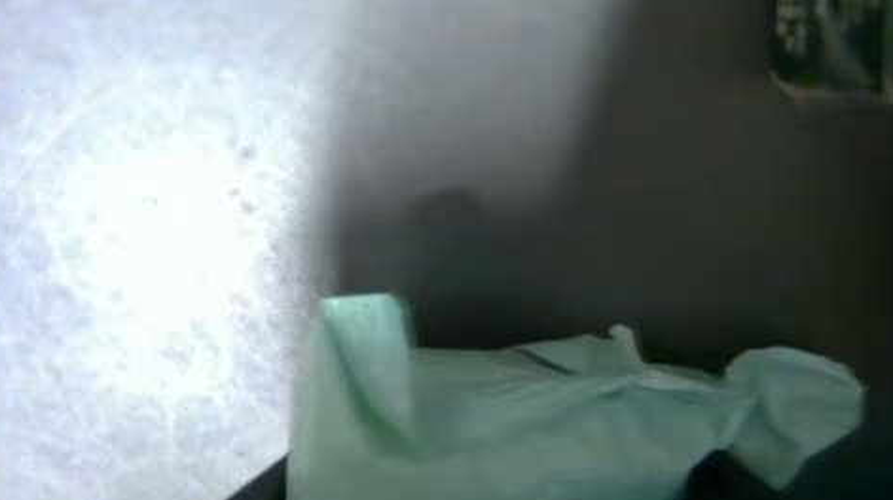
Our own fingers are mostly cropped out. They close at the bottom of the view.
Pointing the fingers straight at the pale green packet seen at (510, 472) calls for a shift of 0 centimetres to the right and 2 centimetres up.
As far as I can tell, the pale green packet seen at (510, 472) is 7 centimetres from the camera.
